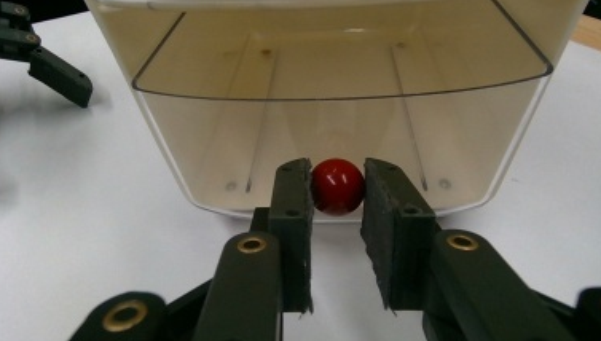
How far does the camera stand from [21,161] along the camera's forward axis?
212mm

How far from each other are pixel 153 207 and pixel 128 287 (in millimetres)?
42

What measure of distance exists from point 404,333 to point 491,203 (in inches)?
3.04

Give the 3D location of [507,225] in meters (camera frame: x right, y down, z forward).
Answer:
(0.092, 0.024, 0.152)

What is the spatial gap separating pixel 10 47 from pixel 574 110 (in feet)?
1.15

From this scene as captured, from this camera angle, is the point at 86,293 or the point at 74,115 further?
the point at 74,115

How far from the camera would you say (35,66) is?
0.23 metres

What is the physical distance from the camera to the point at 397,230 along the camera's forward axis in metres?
0.07

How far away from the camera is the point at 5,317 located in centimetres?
14.3

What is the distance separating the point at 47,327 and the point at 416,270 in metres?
0.15

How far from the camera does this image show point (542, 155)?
7.01 inches

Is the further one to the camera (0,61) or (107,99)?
(0,61)

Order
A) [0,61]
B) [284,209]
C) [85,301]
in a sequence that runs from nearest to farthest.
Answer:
1. [284,209]
2. [85,301]
3. [0,61]

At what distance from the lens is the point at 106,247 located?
16.2cm

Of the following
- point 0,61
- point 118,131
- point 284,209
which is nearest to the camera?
point 284,209

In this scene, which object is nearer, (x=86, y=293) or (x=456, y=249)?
(x=456, y=249)

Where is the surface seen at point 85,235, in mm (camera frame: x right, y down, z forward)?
(-103, 31, 169)

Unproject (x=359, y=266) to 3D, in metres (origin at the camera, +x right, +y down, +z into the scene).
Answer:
(0.025, 0.040, 0.144)

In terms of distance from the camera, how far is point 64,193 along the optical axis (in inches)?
7.44

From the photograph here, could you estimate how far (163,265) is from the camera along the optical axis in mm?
154

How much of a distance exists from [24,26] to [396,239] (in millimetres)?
283

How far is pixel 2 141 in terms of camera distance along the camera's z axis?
0.747 feet

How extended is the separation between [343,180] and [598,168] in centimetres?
15.4
